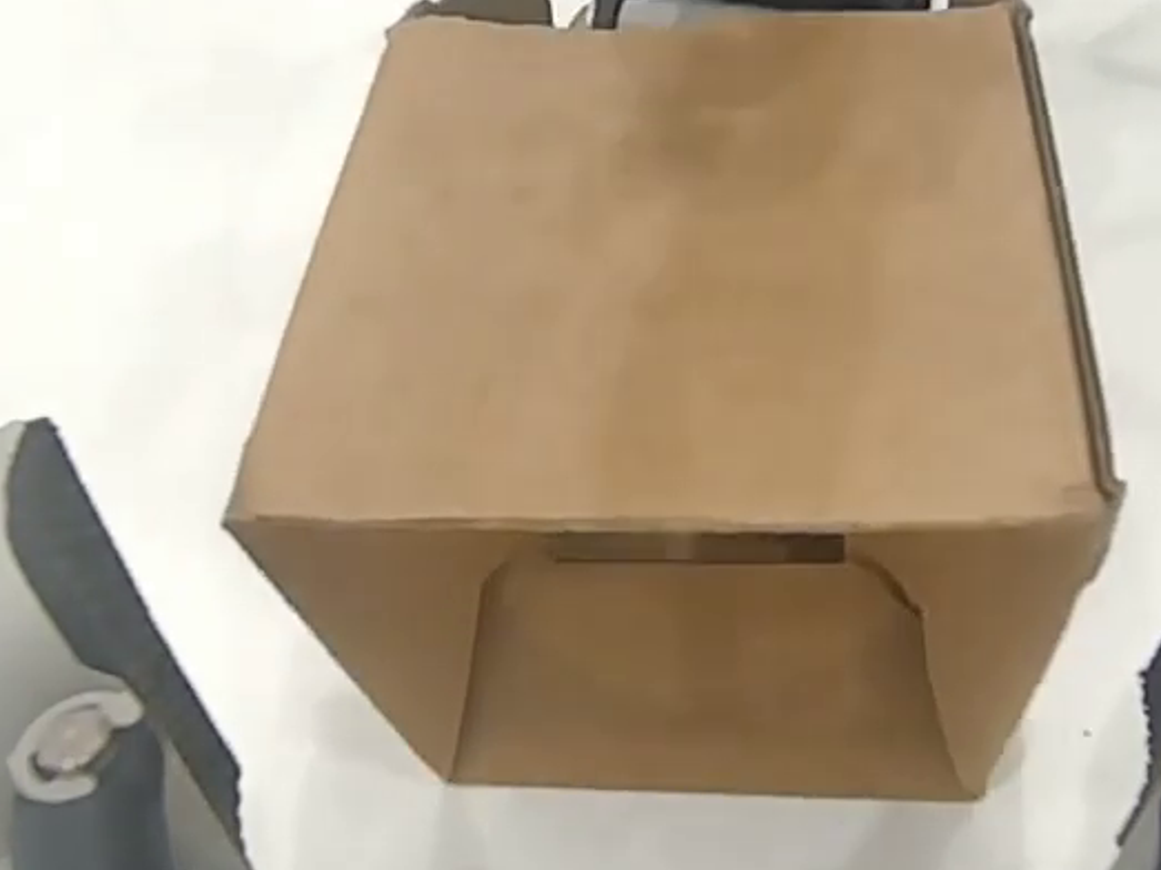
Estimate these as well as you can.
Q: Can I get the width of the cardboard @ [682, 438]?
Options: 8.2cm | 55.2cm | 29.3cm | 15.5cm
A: 8.2cm
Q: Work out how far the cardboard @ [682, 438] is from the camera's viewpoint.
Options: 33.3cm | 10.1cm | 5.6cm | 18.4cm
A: 10.1cm
